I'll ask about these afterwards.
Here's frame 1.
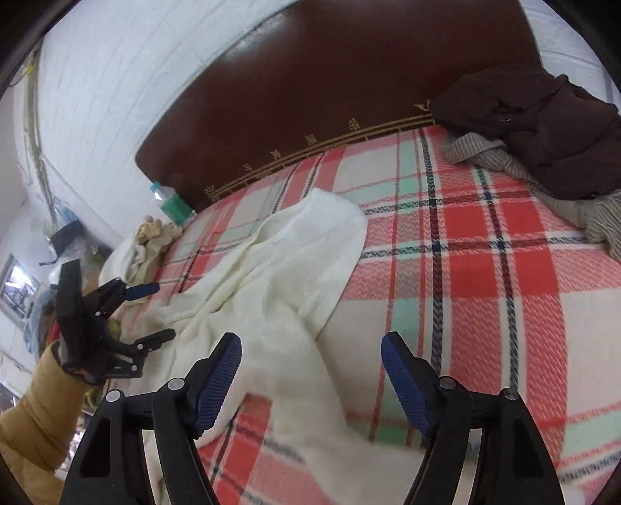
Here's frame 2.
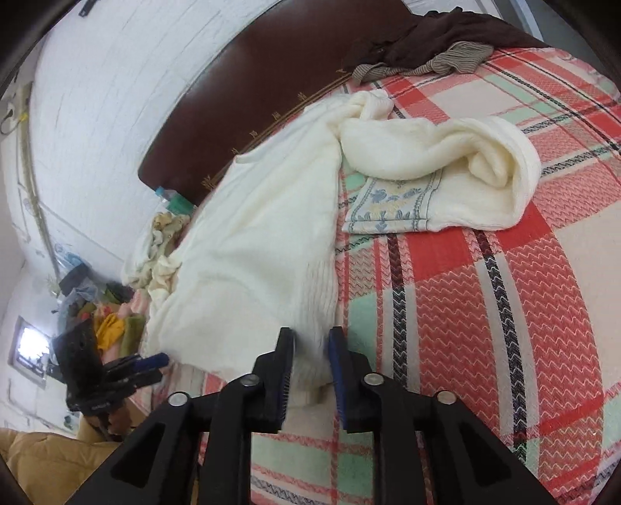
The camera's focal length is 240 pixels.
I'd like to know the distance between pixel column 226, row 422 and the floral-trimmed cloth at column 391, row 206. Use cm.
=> It comes to 14.5 centimetres.
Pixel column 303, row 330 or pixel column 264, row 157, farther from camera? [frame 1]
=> That would be pixel column 264, row 157.
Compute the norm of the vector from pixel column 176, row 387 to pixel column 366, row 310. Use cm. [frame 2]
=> I'd say 25.6 centimetres.
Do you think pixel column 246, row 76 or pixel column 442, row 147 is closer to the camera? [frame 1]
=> pixel column 442, row 147
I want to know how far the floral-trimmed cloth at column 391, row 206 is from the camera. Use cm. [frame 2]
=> The depth is 14.4 centimetres.
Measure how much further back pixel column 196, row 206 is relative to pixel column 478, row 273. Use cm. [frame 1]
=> Estimated 43.6 centimetres.
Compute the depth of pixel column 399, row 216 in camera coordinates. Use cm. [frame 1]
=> It's about 19.4 centimetres away.
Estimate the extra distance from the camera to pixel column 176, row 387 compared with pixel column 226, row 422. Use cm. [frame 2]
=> 18.1 centimetres, approximately.
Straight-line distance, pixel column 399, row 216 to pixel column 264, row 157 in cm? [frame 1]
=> The distance is about 30.8 centimetres.
